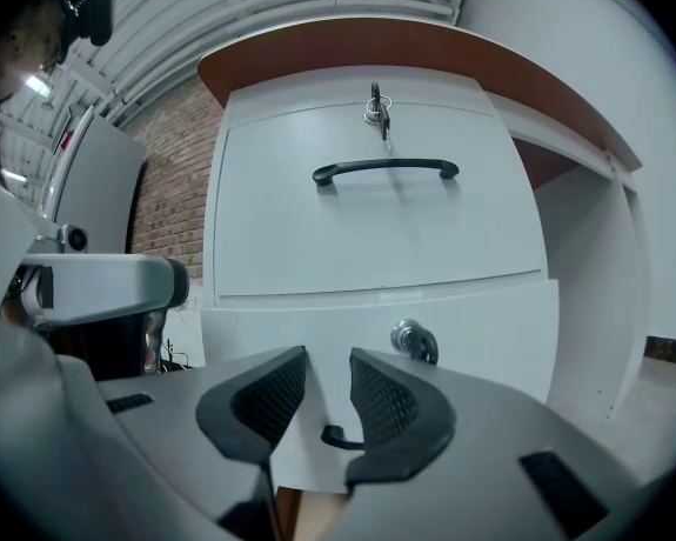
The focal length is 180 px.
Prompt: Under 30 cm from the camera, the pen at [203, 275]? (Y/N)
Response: not found

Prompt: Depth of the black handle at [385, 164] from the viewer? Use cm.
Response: 10.9 cm

